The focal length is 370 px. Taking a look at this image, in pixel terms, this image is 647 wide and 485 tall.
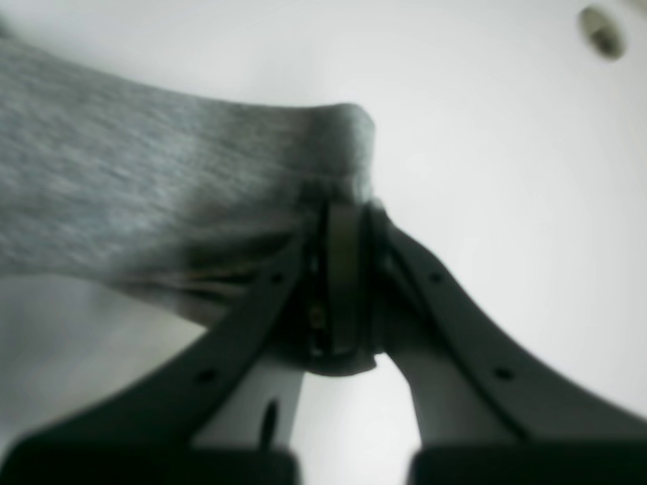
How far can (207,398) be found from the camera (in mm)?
54

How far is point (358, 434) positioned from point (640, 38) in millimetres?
587

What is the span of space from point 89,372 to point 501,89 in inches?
14.69

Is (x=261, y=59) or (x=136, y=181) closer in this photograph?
(x=136, y=181)

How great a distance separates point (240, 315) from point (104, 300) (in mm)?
134

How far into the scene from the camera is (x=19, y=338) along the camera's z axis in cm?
17.9

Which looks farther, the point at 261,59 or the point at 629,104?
the point at 629,104

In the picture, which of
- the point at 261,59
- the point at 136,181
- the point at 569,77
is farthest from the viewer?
the point at 569,77

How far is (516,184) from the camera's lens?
307 millimetres

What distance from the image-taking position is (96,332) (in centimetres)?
18.5

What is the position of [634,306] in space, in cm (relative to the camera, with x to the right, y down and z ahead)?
(28.8, 5.9, 31.5)

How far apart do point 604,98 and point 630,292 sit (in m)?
0.217

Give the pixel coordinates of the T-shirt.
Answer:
[127, 195]

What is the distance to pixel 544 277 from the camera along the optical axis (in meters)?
0.290

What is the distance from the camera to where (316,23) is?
28.5 cm

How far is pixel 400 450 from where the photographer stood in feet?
0.726

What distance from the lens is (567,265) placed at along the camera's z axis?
301 mm

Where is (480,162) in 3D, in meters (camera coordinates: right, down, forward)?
(0.132, -0.068, 0.300)
